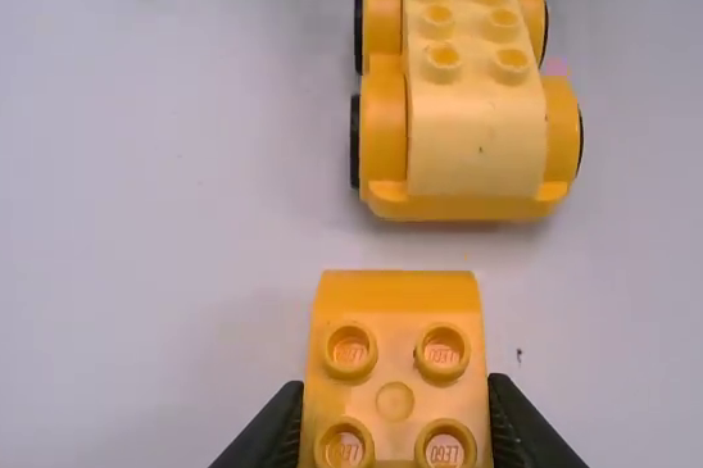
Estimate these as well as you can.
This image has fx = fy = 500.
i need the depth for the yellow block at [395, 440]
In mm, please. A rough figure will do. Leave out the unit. 82
